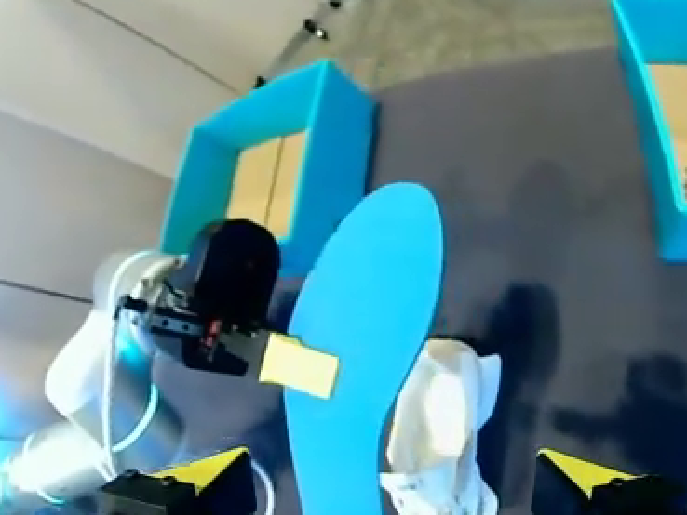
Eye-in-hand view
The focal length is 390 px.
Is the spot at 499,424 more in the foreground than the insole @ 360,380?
no
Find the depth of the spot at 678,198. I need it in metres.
0.229 metres
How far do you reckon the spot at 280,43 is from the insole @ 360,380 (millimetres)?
2612 millimetres
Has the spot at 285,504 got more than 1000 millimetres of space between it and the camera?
no
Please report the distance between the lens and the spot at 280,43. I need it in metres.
2.294 metres
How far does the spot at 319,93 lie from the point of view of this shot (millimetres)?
526 millimetres
